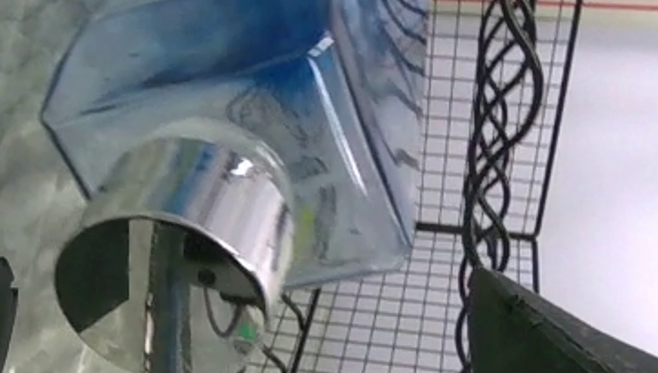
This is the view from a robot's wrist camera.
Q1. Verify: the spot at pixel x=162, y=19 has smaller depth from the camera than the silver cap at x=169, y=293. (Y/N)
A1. N.

